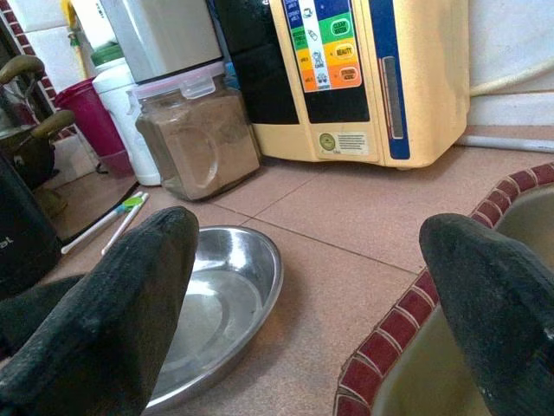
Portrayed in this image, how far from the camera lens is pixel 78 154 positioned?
0.69 metres

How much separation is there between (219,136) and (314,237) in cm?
18.0

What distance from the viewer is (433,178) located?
32.3 cm

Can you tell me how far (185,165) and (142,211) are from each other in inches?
4.53

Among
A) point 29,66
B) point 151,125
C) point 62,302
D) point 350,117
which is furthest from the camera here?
point 29,66

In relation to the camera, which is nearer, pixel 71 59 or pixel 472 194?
pixel 472 194

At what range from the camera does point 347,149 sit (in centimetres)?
34.2

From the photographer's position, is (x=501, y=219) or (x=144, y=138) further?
(x=144, y=138)

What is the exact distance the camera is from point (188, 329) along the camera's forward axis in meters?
0.24

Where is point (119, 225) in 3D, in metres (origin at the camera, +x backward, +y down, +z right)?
(-0.435, 0.027, -0.198)

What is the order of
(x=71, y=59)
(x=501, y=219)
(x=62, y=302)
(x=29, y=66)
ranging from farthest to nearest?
1. (x=71, y=59)
2. (x=29, y=66)
3. (x=501, y=219)
4. (x=62, y=302)

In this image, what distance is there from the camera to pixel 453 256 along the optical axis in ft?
0.27

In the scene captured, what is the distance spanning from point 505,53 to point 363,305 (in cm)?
31.8

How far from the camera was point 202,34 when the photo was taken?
392 mm

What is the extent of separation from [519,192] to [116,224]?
0.43 meters

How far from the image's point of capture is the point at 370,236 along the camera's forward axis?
27.3cm

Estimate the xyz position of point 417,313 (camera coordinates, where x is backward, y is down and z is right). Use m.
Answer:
(-0.202, 0.064, 0.084)

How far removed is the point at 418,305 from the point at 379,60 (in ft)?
0.63

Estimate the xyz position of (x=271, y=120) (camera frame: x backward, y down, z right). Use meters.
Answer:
(-0.402, -0.097, -0.005)

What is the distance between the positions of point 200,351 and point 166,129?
0.24m

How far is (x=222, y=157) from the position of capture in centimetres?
40.5

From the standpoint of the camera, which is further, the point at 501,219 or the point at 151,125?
the point at 151,125

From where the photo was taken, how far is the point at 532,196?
0.28 metres
